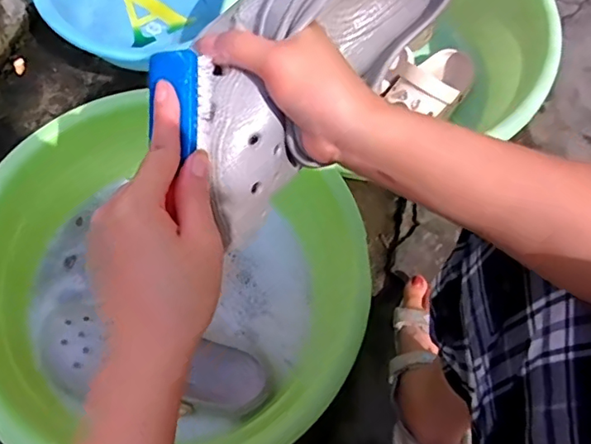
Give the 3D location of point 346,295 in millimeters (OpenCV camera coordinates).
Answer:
(56, 83, 634)

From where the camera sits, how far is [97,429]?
0.774 feet

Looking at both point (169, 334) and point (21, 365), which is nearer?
point (169, 334)

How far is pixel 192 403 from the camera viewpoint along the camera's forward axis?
0.625 m

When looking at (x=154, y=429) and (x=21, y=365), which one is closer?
(x=154, y=429)

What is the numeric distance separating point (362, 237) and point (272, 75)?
14.37 inches

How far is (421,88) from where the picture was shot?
84.0 centimetres

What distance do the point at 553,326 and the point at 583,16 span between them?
3.010 feet

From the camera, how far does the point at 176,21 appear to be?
0.998 m

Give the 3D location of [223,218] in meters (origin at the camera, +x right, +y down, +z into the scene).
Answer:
(-0.046, -0.002, 0.335)

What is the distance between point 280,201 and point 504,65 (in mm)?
449

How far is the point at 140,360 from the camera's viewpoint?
10.07 inches

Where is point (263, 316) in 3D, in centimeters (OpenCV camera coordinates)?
(-4.5, 12.3, 71.8)

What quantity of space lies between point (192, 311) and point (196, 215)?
0.163ft

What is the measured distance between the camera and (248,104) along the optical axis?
1.076 feet

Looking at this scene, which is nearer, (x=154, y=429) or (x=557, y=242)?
(x=154, y=429)

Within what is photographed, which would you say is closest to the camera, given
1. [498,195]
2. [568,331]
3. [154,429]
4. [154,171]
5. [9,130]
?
[154,429]

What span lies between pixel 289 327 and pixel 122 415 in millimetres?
474

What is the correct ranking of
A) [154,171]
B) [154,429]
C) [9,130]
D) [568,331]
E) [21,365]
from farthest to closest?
[9,130] → [21,365] → [568,331] → [154,171] → [154,429]

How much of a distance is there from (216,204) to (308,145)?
2.68 inches

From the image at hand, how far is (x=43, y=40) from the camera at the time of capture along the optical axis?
3.056 feet

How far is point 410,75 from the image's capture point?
2.750 feet

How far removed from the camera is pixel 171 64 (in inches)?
11.73
